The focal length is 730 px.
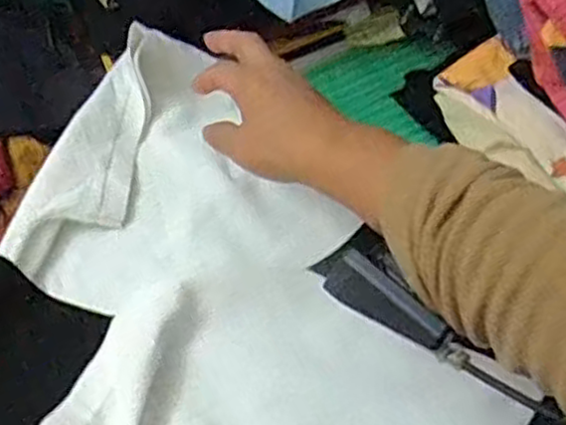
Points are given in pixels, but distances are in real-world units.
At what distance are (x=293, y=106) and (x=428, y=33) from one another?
0.777 ft

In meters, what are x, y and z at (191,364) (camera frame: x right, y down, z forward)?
(-0.062, 0.101, 0.488)

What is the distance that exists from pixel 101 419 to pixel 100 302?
8.9 cm

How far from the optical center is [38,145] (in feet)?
1.782

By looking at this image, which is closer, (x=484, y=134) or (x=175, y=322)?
(x=175, y=322)

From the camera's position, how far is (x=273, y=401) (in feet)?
1.597

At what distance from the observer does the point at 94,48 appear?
60.4cm

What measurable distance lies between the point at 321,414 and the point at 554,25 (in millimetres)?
319

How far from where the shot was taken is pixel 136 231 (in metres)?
0.547

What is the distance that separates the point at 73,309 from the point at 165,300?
66mm

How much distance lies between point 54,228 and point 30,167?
0.053 m

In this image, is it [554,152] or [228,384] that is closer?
[228,384]

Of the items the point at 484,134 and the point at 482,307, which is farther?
the point at 484,134

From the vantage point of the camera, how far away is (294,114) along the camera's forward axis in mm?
434

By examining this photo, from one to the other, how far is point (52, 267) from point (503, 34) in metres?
0.396

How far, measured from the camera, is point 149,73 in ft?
1.991

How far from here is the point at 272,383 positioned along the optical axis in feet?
1.614

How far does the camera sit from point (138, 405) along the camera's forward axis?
0.465 meters

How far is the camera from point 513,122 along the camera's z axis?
56.8 centimetres

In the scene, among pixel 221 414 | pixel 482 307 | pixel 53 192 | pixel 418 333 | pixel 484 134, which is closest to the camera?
pixel 482 307

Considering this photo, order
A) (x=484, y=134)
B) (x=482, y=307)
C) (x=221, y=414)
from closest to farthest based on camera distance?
(x=482, y=307) < (x=221, y=414) < (x=484, y=134)

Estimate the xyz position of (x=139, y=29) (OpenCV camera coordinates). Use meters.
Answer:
(-0.107, -0.137, 0.531)

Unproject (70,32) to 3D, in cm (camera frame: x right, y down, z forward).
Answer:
(-18.0, -15.2, 59.4)
